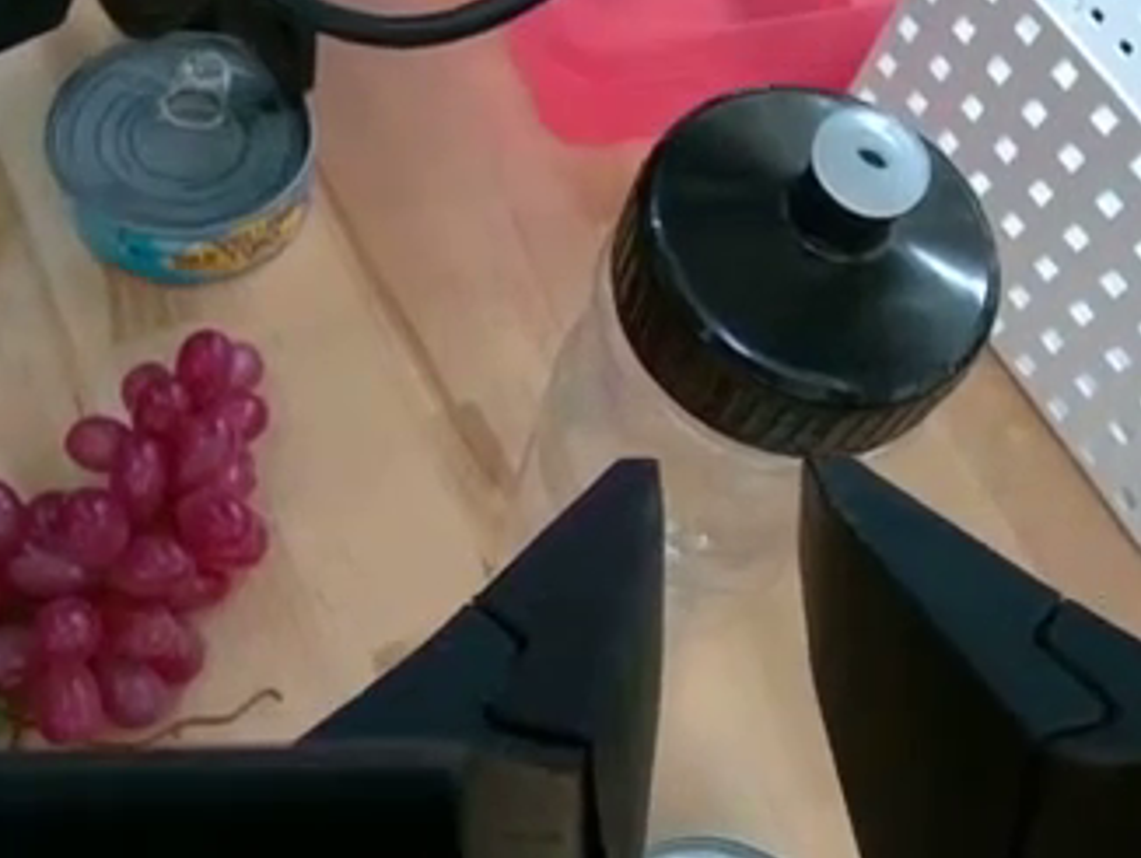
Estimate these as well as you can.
Measured horizontally, which side edge of the photo is a longer distance from the black lid: right or left? left
If the image were mirrored left to right before planning, on which side, left or right, would the black lid appear? left
